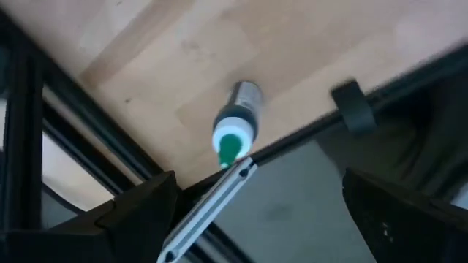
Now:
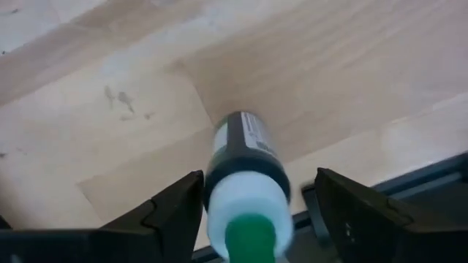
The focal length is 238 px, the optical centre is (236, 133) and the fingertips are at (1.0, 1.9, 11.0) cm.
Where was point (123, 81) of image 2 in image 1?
[192, 34]
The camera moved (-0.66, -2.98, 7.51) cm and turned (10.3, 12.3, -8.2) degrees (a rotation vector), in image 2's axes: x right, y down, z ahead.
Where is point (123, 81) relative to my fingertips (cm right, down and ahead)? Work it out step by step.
Match in image 1: (192, 34)
Lens distortion: small
Without the rotation = (192, 34) rotated by (-10.3, -12.3, 8.2) degrees = (153, 68)
Shift in x = 153 - 123 = 30 px
Pixels from centre = 153 - 236 = -83 px
Depth = (focal length · move right - pixels from centre · move ahead) / shift = (238 · (-0.66) - (-83) · 7.51) / 30 = (-157.08 - (-623.33)) / 30 = 466.25 / 30 = 15.5 cm
Right of the camera = (x - centre x) · depth / focal length = (123 - 236) · 15.5 / 238 = -7.4 cm
Down from the camera = (y - centre y) · depth / focal length = (81 - 133) · 15.5 / 238 = -3.4 cm
From the fingertips = (right, down, depth) - fingertips = (-7.4, -3.4, 15.5) - (1.0, 1.9, 11.0) = (-8.4, -5.3, 4.5) cm
Would the fingertips close on that exact spot? no
